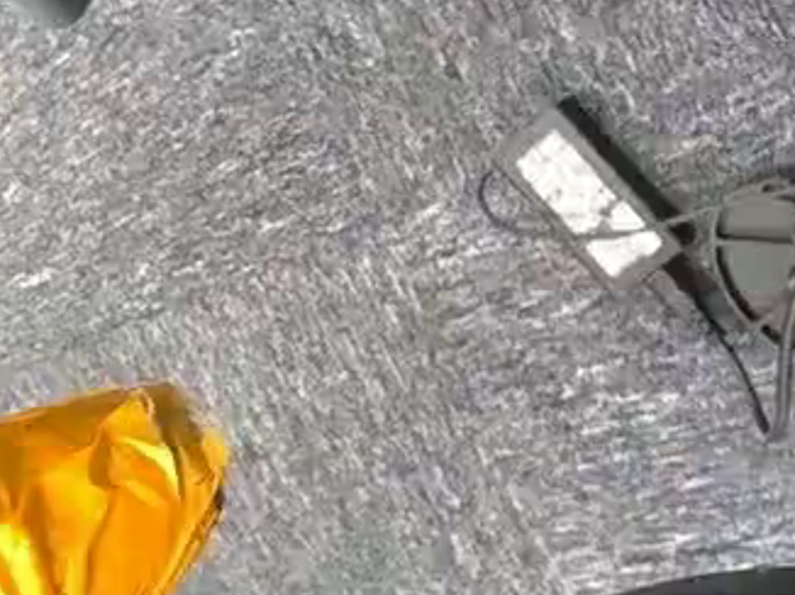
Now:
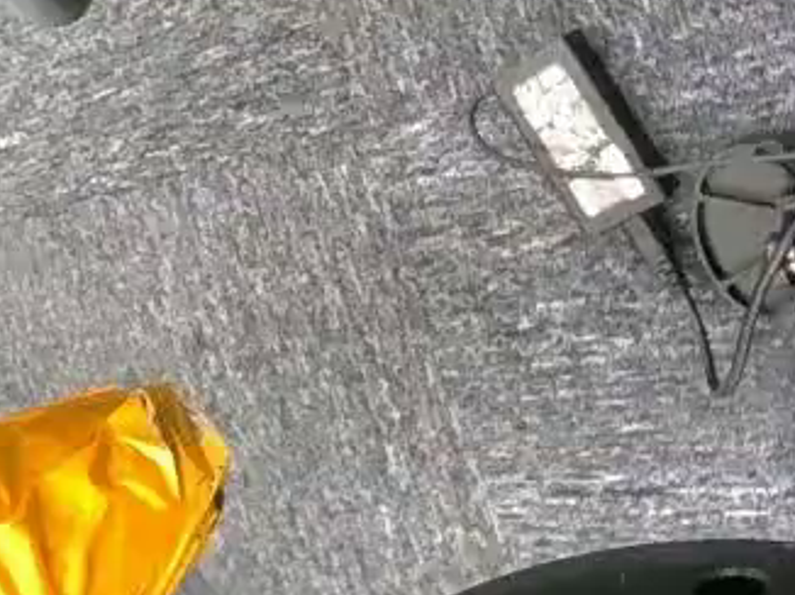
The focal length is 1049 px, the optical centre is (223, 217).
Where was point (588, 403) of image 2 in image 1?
[645, 464]
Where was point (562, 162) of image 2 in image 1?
[576, 226]
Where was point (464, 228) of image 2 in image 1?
[492, 304]
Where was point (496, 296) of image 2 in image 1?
[535, 367]
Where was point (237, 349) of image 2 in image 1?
[289, 455]
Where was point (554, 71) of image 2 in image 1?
[553, 139]
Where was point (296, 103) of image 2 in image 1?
[310, 204]
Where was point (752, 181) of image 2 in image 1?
[764, 219]
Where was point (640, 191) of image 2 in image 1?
[657, 244]
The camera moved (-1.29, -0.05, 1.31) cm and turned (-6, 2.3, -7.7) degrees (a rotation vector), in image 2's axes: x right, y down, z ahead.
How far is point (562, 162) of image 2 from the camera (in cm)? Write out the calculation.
In image 1: (576, 226)
Lens distortion: small
Corrected for the turn = (576, 226) rotated by (6, -2.3, 7.7) degrees = (534, 161)
Disparity in x = 534 - 562 = -28 px
Pixels from centre = 534 - 223 = 311 px
Depth = (focal length * move right - pixels from centre * move ahead) / disparity = (1049 * (-1.29) - 311 * 1.31) / (-28) = (-1353.21 - 407.41) / (-28) = -1760.62 / (-28) = 62.9 cm
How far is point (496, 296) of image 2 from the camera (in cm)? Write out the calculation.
In image 1: (535, 367)
Lens distortion: small
Corrected for the turn = (535, 367) rotated by (6, -2.3, 7.7) degrees = (472, 292)
Disparity in x = 472 - 496 = -24 px
Pixels from centre = 472 - 223 = 249 px
Depth = (focal length * move right - pixels from centre * move ahead) / disparity = (1049 * (-1.29) - 249 * 1.31) / (-24) = (-1353.21 - 326.19) / (-24) = -1679.4 / (-24) = 70.0 cm
